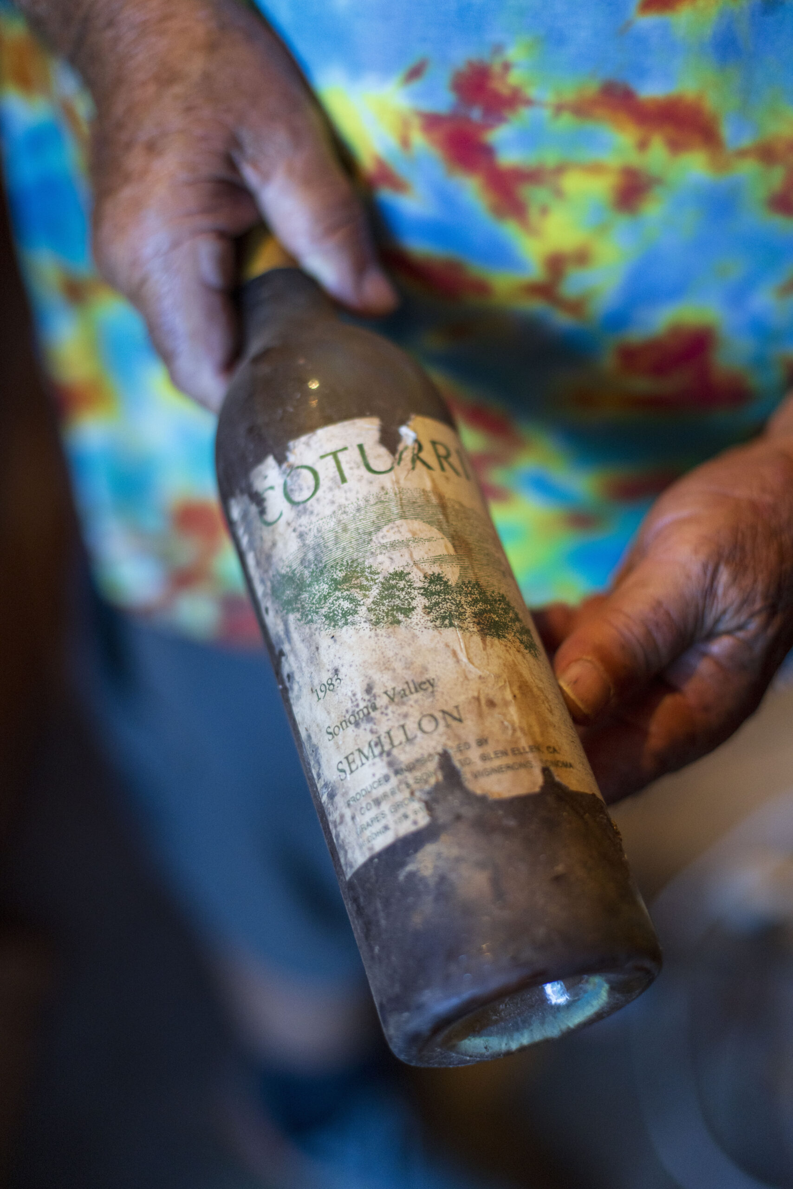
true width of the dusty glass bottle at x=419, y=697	80 mm
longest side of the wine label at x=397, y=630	116 mm
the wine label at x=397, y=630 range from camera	337 mm
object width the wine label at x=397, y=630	74 mm
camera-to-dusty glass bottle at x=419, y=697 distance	329 mm
